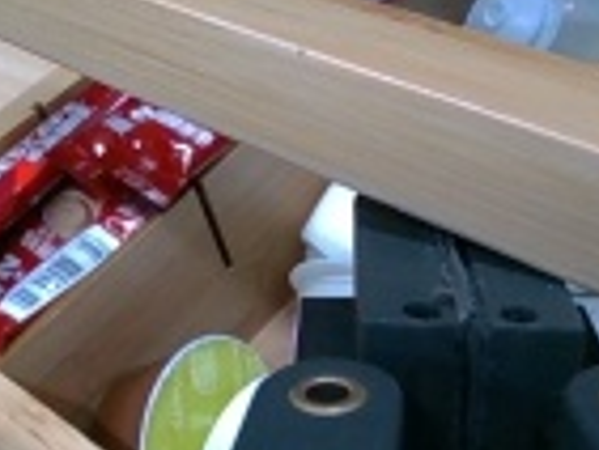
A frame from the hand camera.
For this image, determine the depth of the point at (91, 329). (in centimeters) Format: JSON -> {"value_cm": 23.2}
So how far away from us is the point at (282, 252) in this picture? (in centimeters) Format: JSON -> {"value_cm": 28.2}
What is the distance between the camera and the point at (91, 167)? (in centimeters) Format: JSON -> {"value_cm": 25.3}
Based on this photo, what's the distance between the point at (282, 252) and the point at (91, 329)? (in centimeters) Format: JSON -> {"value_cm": 7.0}
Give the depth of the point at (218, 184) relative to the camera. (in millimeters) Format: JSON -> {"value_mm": 248}
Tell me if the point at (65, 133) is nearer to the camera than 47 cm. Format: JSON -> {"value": true}
